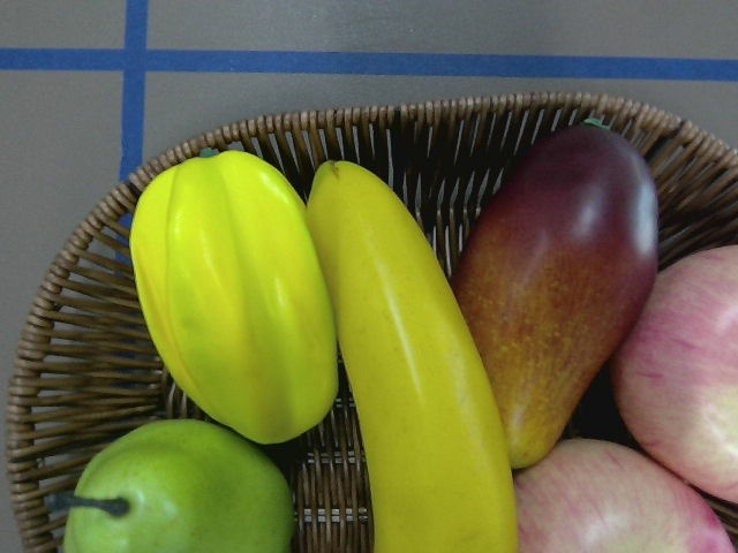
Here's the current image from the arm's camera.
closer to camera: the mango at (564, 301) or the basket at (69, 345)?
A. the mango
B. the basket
A. the mango
